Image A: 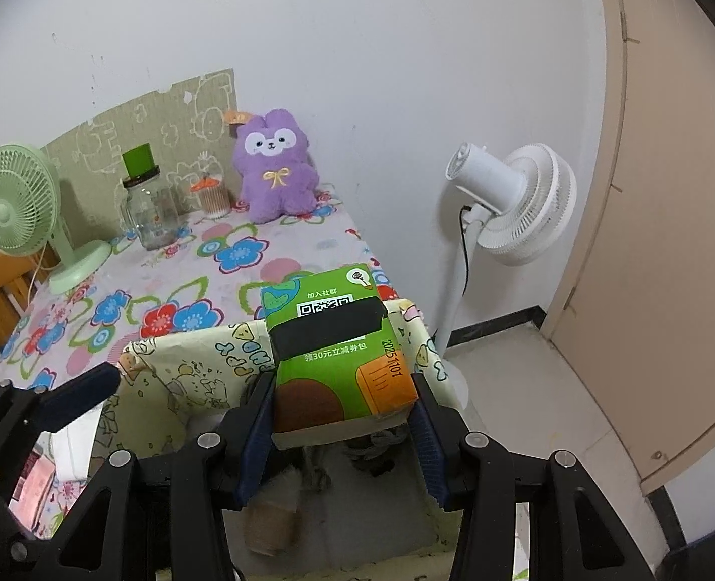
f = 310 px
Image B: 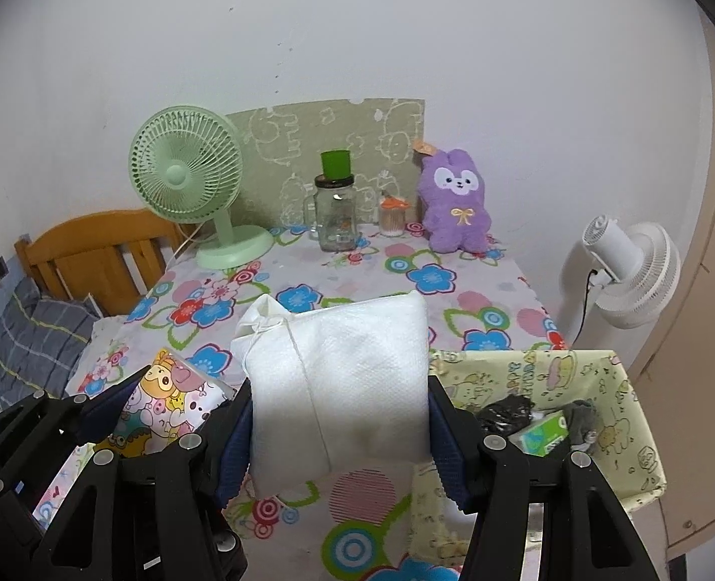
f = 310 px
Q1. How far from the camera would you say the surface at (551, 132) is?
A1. 21.4 inches

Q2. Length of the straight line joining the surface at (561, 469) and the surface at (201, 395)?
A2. 5.2 inches

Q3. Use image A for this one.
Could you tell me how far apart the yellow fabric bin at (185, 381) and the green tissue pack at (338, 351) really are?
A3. 5.6 inches

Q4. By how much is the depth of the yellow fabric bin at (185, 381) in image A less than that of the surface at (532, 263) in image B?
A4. 22.0 inches

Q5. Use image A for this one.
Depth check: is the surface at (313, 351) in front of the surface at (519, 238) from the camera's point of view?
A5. yes

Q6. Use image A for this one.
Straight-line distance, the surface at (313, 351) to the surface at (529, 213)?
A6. 22.0 inches

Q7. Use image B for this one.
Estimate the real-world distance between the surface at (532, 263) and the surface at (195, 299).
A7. 31.7 inches

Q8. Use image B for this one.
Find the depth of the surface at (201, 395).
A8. 4.4 inches

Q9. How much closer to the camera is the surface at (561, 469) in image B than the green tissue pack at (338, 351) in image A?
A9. 1.9 inches

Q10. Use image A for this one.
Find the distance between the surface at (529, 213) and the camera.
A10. 20.3 inches

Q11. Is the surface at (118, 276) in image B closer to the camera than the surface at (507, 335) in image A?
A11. yes

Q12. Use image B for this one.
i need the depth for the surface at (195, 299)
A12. 18.9 inches

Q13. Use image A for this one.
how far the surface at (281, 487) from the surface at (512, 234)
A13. 22.7 inches

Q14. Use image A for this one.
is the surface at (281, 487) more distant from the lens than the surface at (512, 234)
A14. no

